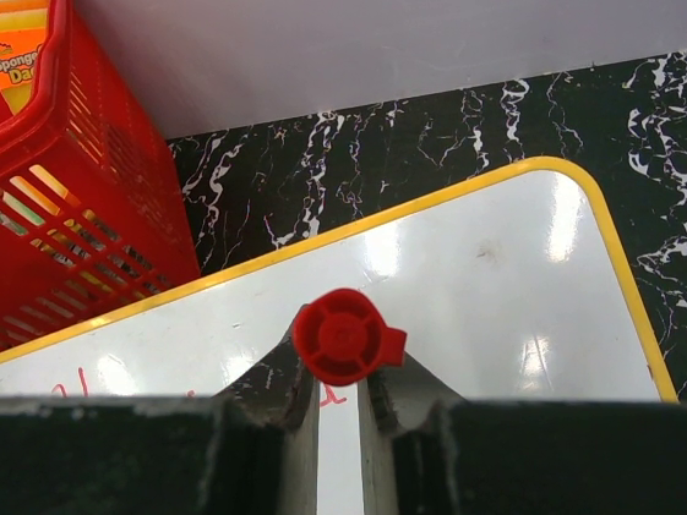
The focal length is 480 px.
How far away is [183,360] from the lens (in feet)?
0.795

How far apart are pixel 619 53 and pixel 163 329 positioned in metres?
0.484

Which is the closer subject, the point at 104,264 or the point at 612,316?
the point at 612,316

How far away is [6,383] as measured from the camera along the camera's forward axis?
26.4cm

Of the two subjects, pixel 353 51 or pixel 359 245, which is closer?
pixel 359 245

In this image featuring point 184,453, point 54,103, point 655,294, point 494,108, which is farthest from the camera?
point 494,108

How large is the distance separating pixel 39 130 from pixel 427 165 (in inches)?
13.02

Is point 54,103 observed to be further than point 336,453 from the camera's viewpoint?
Yes

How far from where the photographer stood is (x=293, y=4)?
0.481 m

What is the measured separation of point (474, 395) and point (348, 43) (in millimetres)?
420

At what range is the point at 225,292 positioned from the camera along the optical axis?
0.790ft

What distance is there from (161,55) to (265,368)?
0.567m

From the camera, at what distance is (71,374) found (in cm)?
25.6

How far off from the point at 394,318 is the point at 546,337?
0.216ft

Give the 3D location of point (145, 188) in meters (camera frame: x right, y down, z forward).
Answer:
(-0.184, -0.064, 0.445)

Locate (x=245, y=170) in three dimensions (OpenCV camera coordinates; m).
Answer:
(-0.119, -0.105, 0.583)

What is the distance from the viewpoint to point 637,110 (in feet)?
1.410

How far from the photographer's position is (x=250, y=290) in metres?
0.238

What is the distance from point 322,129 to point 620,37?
1.046ft

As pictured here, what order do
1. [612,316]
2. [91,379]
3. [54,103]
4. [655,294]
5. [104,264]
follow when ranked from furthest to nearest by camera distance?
[104,264] → [655,294] → [54,103] → [91,379] → [612,316]

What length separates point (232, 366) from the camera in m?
0.236

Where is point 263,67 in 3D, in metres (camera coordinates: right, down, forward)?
(-0.092, -0.219, 0.553)

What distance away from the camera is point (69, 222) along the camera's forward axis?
37.2cm
